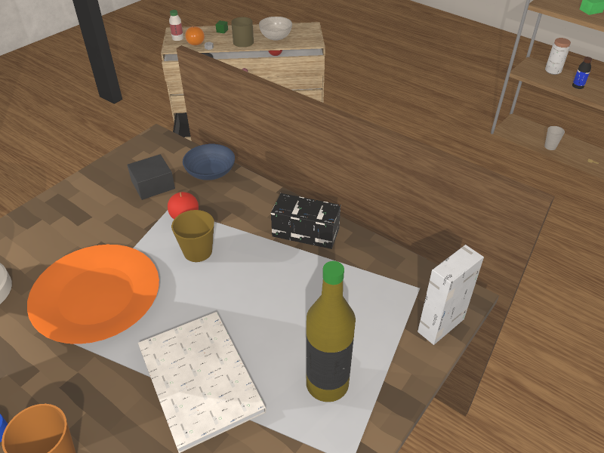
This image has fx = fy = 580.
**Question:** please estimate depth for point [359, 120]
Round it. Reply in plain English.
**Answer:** Point [359, 120] is at a depth of 131 cm.

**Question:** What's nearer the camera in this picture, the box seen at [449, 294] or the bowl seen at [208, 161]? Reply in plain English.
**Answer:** The box seen at [449, 294] and the bowl seen at [208, 161] differ in depth, and the closer of them is the box.

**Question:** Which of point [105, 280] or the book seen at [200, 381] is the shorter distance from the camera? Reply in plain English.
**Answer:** The nearer to the camera, of point [105, 280] and the book seen at [200, 381], is the book seen at [200, 381].

